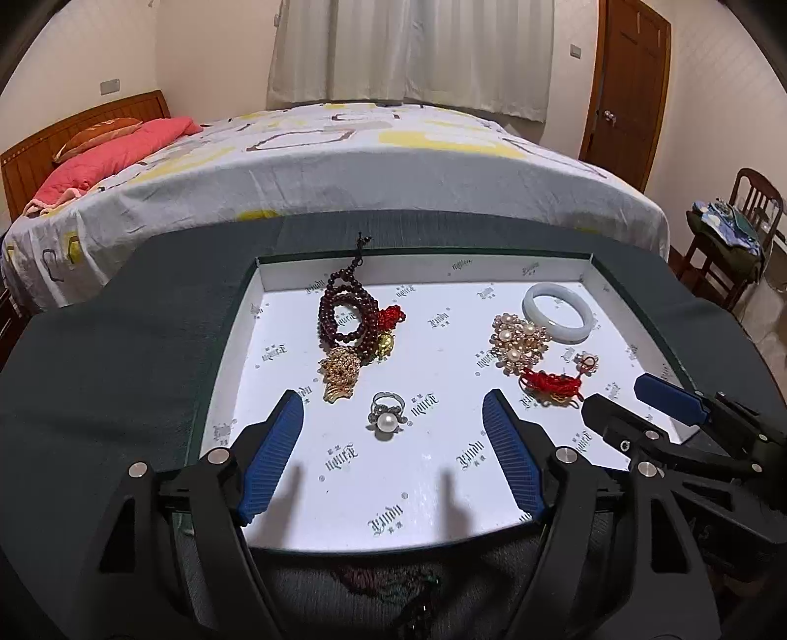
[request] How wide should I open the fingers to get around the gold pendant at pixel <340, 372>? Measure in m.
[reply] 0.023 meters
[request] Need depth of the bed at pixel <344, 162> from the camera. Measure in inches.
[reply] 15.8 inches
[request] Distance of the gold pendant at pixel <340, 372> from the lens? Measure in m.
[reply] 0.180 meters
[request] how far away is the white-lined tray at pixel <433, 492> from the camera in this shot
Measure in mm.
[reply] 138 millimeters
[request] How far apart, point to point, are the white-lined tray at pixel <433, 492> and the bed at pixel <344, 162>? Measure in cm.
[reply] 42.5 centimeters
